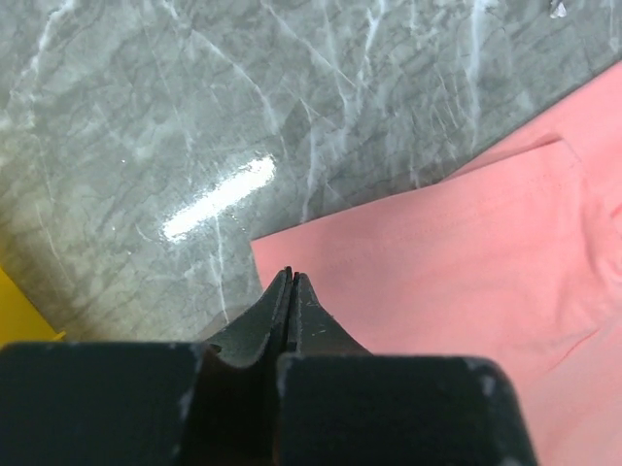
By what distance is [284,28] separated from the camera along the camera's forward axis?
192 millimetres

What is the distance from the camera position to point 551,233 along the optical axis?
213 millimetres

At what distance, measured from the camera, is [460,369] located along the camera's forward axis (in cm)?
3.3

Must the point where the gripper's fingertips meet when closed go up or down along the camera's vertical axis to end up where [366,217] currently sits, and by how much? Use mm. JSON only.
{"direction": "up", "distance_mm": 27}

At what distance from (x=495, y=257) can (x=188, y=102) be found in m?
0.188

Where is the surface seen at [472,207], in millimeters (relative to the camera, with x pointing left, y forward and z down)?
(-87, 202, -15)

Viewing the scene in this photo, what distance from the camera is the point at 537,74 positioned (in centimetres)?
19.9

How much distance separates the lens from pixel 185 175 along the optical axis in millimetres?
204

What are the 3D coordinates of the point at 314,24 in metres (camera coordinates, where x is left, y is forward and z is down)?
(-0.002, 0.192, -0.107)

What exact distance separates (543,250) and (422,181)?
0.267 feet

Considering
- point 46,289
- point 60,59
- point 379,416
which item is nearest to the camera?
point 379,416

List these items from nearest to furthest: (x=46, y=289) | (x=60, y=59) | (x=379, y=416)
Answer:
(x=379, y=416), (x=60, y=59), (x=46, y=289)

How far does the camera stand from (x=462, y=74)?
0.651 feet

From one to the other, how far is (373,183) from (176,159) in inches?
4.20

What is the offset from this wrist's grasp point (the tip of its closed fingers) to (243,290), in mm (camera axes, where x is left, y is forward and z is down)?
(32, 66, 14)

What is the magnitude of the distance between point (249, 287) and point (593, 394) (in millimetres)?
221

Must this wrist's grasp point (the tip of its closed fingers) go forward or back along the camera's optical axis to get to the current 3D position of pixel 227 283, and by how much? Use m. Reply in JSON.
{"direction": "forward", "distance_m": 0.065}

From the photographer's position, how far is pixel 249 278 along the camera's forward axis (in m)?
0.214

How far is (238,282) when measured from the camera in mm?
215

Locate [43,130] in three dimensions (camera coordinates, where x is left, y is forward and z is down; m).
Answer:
(0.140, 0.197, -0.055)

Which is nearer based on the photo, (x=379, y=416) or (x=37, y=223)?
(x=379, y=416)

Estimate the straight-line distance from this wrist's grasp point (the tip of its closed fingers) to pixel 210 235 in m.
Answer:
0.079

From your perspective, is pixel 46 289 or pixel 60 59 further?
pixel 46 289

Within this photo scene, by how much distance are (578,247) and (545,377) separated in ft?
0.269

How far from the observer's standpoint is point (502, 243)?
211mm

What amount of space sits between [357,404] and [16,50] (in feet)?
0.805
